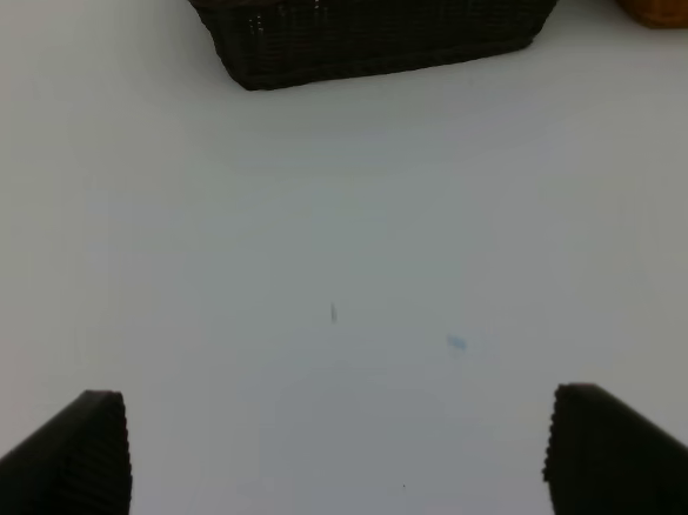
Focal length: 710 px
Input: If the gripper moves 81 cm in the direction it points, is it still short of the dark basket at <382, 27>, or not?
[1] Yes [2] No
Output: [2] No
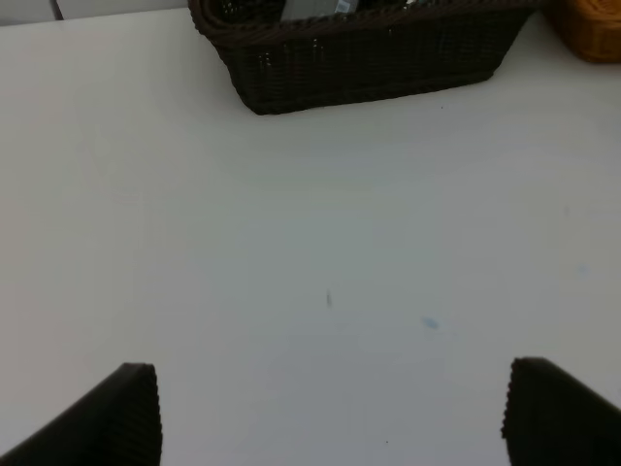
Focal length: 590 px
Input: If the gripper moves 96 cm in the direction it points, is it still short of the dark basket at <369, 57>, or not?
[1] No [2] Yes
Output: [1] No
